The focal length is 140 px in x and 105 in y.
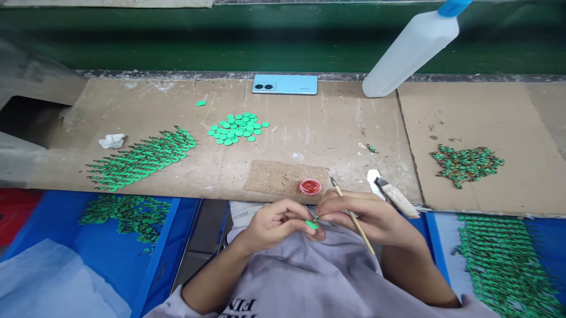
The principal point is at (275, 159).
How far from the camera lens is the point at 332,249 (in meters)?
0.31

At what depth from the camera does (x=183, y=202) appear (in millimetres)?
412

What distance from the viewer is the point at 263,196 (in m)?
0.29

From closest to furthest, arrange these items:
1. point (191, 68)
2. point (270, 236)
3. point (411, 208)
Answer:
point (270, 236) < point (411, 208) < point (191, 68)

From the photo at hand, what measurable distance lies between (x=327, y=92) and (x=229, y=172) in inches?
13.71

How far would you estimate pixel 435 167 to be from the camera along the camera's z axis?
0.29 m

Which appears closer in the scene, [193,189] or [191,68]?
[193,189]

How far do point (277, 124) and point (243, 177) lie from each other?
180 millimetres

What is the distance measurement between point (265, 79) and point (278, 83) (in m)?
0.04

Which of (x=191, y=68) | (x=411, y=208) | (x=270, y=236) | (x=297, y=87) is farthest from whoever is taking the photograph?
(x=191, y=68)

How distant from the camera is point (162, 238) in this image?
0.37m

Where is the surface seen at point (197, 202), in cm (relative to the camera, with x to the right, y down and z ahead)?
(-27.1, 20.0, 48.7)

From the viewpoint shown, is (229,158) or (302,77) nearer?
(229,158)

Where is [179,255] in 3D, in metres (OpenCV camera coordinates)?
(-0.302, 0.403, 0.440)

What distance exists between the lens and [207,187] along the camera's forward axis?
29.7cm

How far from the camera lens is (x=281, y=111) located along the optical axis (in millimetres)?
341

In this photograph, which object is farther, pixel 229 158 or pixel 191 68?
pixel 191 68

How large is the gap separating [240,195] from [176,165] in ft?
0.56

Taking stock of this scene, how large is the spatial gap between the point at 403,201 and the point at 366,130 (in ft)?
0.67

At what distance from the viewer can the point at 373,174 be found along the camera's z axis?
0.965 ft

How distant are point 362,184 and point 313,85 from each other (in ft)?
1.07

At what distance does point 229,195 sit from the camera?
0.29 metres

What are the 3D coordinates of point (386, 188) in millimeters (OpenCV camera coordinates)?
(219, 76, 276)
